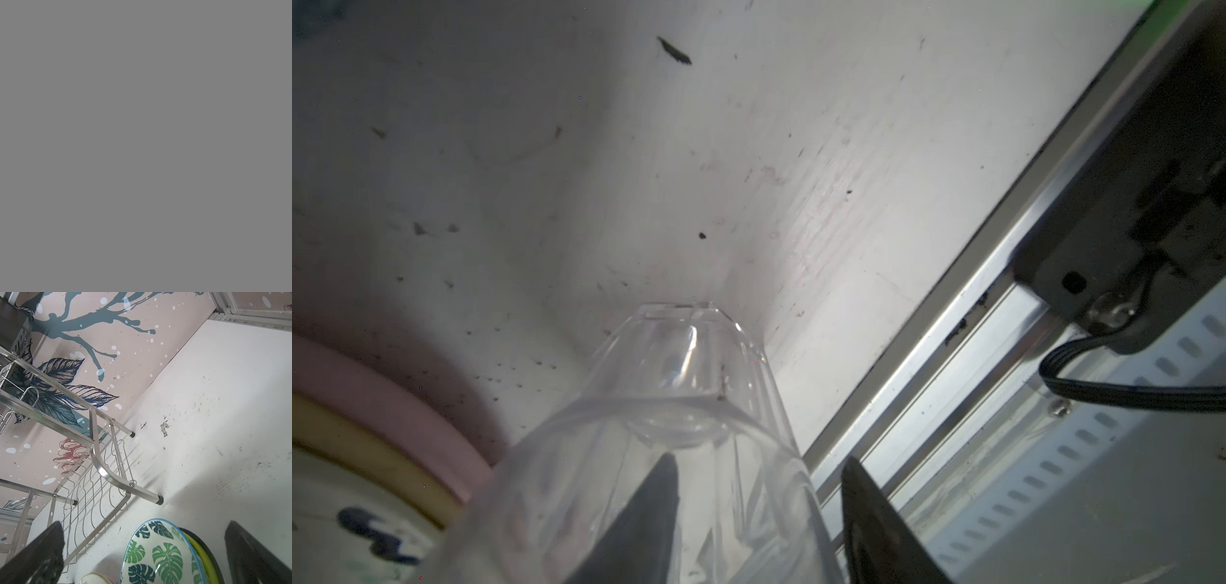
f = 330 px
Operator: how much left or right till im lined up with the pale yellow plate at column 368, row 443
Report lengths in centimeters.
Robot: Left 10.1 cm.
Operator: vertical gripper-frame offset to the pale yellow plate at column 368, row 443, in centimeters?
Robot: Up 1.4 cm.
